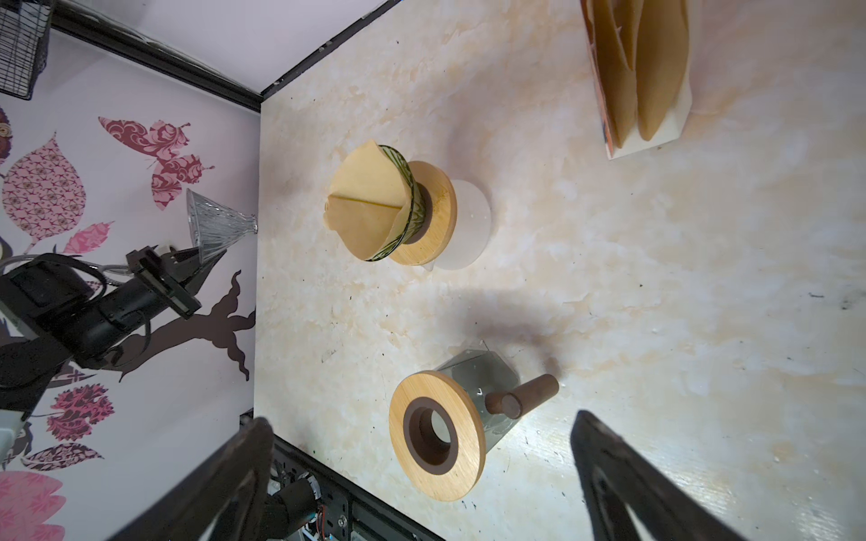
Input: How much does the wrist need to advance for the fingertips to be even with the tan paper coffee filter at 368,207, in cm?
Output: approx. 22.6 cm
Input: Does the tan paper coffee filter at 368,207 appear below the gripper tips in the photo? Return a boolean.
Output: false
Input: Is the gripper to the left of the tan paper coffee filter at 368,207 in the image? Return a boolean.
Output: false
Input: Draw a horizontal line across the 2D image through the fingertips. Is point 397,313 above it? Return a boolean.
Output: true
